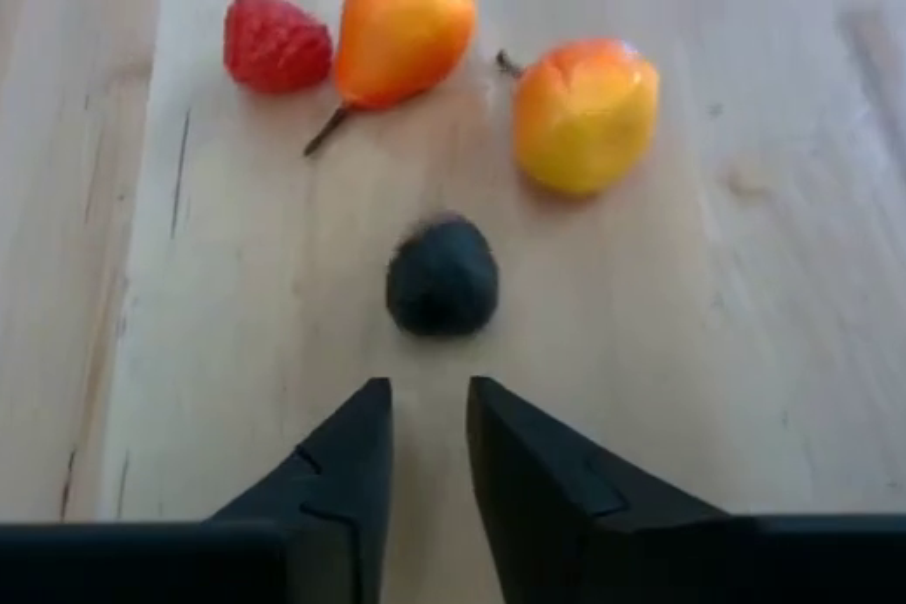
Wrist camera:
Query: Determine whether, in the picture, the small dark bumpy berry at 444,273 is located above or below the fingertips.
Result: The small dark bumpy berry at 444,273 appears above the fingertips in the picture.
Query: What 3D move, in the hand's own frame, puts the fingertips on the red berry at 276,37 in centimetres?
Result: The hand-frame displacement from the fingertips to the red berry at 276,37 is 4 cm left, 7 cm up and 5 cm forward.
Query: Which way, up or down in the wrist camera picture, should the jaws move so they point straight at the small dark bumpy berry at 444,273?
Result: For the fingers to point right at the small dark bumpy berry at 444,273, the wrist-cam view says move up.
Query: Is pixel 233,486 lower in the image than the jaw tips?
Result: Yes.
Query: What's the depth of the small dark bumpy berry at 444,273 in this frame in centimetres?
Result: The distance from the camera to the small dark bumpy berry at 444,273 is 11 cm.
